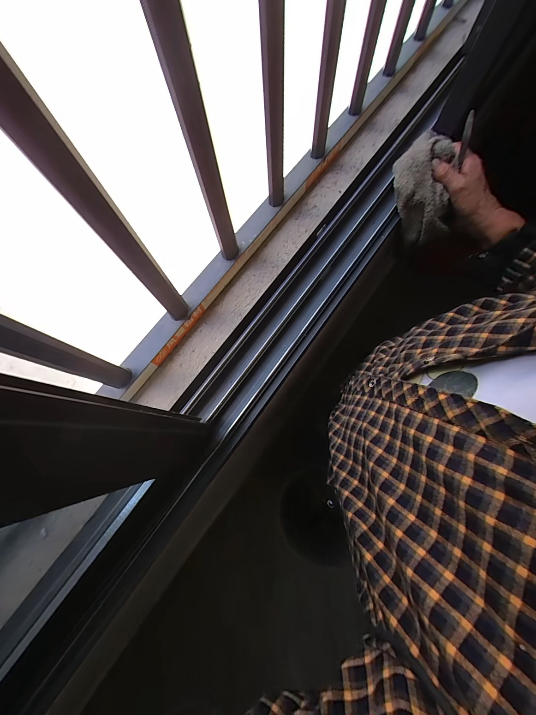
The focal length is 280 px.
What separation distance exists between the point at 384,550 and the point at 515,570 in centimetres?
11.0

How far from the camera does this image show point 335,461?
34.0 centimetres

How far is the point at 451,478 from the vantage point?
190mm

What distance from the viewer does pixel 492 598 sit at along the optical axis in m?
0.155

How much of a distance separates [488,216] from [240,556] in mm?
1353

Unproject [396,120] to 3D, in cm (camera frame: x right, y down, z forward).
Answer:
(26.4, -48.6, 56.4)

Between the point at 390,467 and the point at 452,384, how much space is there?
93mm

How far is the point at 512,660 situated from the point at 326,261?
0.434m

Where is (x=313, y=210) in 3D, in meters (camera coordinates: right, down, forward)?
(0.083, -0.267, 0.500)

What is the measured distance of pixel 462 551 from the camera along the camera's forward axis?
0.585 ft

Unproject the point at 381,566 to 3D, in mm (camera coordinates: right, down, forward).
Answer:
(94, 174, 229)

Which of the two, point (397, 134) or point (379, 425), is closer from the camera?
point (379, 425)

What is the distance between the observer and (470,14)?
2.098ft

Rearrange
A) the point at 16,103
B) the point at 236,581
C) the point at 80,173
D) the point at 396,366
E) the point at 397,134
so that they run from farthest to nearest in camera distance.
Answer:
the point at 236,581 > the point at 397,134 > the point at 396,366 > the point at 80,173 > the point at 16,103

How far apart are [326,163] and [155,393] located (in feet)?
1.680

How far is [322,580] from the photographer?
1.084 metres

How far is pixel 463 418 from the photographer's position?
0.201 metres

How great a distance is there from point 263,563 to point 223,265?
1.219m

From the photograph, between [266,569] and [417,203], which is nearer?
[417,203]

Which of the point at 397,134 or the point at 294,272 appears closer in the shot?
the point at 294,272

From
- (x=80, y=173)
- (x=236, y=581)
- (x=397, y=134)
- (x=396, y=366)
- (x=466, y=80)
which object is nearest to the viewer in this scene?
(x=80, y=173)

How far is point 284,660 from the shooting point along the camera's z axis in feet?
3.127

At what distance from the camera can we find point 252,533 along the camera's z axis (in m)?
1.194
